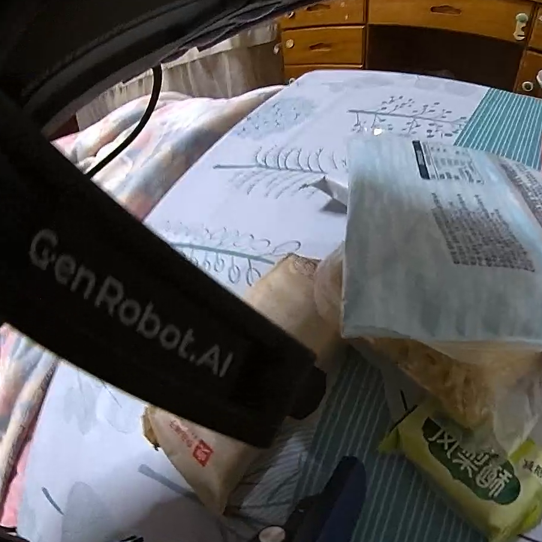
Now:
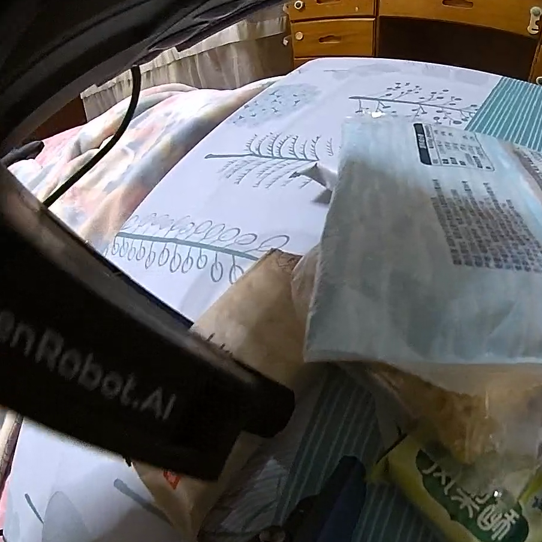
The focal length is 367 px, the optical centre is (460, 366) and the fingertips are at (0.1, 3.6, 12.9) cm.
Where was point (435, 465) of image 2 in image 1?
[440, 432]
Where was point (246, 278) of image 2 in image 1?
[265, 279]
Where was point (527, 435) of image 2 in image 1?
[516, 405]
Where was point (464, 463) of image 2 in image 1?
[464, 428]
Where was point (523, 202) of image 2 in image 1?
[509, 211]
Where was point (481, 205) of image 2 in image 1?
[473, 214]
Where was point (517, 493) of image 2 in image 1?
[508, 454]
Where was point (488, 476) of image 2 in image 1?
[484, 439]
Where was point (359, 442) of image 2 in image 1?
[371, 419]
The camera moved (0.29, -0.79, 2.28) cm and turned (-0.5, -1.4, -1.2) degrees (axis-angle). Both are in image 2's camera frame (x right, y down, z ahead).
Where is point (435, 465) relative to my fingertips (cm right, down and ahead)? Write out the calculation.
Match in image 1: (440, 432)
Lens distortion: small
With the camera's turn undone = (440, 432) rotated by (0.5, 1.4, 1.2) degrees = (448, 428)
Parallax in y = 428 - 465 = -37 px
Pixels from centre = 428 - 366 = 62 px
Depth = (focal length × move down - pixels from centre × move ahead) / parallax = (367 × (-0.79) - 62 × 2.28) / (-37) = (-289.93 - 141.36) / (-37) = -431.29 / (-37) = 11.7 cm
Right of the camera = (x - centre x) × depth / focal length = (435 - 460) × 11.7 / 367 = -0.8 cm
Down from the camera = (y - centre y) × depth / focal length = (465 - 366) × 11.7 / 367 = 3.2 cm
Offset = (right, down, depth) - fingertips = (-0.8, 3.2, 11.7) - (0.1, 3.6, 12.9) = (-0.9, -0.4, -1.2) cm
Would the fingertips close on that exact spot? yes
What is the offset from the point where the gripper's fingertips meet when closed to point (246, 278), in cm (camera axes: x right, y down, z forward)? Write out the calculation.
Match in image 1: (265, 279)
Lens distortion: too large to triangulate
Depth by eye ≈ 13.8 cm
Right of the camera ≈ -9.4 cm
Down from the camera ≈ -3.9 cm
Offset = (right, down, depth) - fingertips = (-9.4, -3.9, 13.8) - (0.1, 3.6, 12.9) = (-9.5, -7.5, 0.9) cm
Would the fingertips close on that exact spot? no
